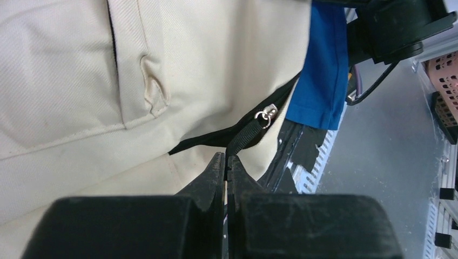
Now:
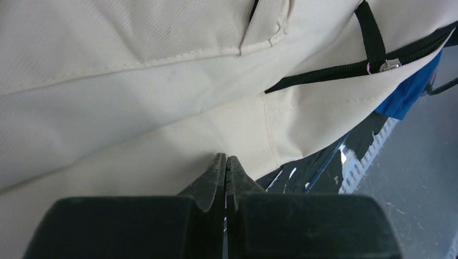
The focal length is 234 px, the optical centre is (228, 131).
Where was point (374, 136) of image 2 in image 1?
[318, 148]
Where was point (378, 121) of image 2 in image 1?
[319, 135]
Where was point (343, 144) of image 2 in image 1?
[290, 162]
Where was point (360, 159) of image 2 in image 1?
[310, 171]
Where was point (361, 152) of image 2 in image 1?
[310, 165]
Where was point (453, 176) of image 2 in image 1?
[406, 166]
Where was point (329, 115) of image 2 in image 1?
hidden
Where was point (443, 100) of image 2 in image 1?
[375, 104]
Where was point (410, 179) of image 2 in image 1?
[365, 178]
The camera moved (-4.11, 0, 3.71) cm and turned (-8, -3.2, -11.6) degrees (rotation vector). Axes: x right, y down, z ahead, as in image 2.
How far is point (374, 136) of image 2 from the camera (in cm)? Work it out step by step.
In image 1: (318, 148)
Lens distortion: small
Corrected for the turn = (318, 148) rotated by (8, 3.2, 11.6) degrees = (331, 135)
Parallax in x = 331 - 374 = -43 px
Pixels from centre = 331 - 228 = 103 px
Depth = (focal length · move right - pixels from centre · move ahead) / parallax = (234 · (-4.11) - 103 · 3.71) / (-43) = (-961.74 - 382.13) / (-43) = -1343.87 / (-43) = 31.3 cm
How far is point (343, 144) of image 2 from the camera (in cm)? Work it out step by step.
In image 1: (290, 162)
Lens distortion: small
Corrected for the turn = (290, 162) rotated by (8, 3.2, 11.6) degrees = (299, 143)
Parallax in x = 299 - 343 = -44 px
Pixels from centre = 299 - 228 = 71 px
Depth = (focal length · move right - pixels from centre · move ahead) / parallax = (234 · (-4.11) - 71 · 3.71) / (-44) = (-961.74 - 263.41) / (-44) = -1225.15 / (-44) = 27.8 cm
